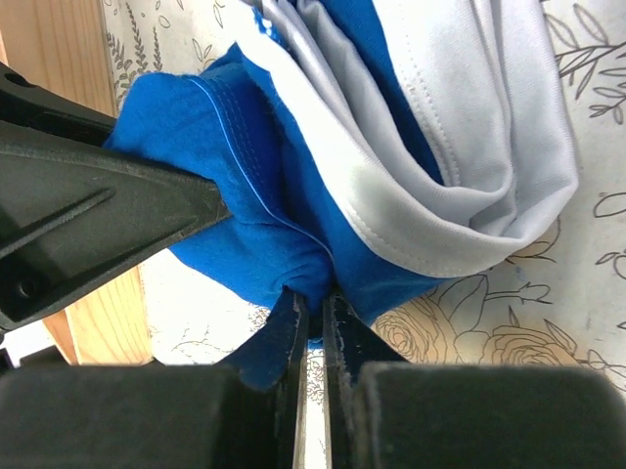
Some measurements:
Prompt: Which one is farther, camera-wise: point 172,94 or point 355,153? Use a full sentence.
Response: Of point 172,94 and point 355,153, the more remote from the camera is point 172,94.

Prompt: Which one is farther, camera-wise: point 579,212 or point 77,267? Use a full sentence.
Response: Of point 579,212 and point 77,267, the more remote from the camera is point 77,267.

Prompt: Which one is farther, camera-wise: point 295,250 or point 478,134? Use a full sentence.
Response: Of point 295,250 and point 478,134, the more remote from the camera is point 295,250.

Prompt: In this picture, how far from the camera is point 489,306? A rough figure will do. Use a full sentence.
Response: The camera is separated from point 489,306 by 11 cm.

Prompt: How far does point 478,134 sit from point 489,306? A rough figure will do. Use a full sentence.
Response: Point 478,134 lies at a distance from point 489,306 of about 5 cm.

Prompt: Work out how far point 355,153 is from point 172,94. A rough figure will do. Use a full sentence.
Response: The distance from point 355,153 to point 172,94 is 6 cm.

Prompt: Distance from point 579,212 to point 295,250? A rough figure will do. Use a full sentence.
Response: Point 579,212 lies at a distance from point 295,250 of about 7 cm.

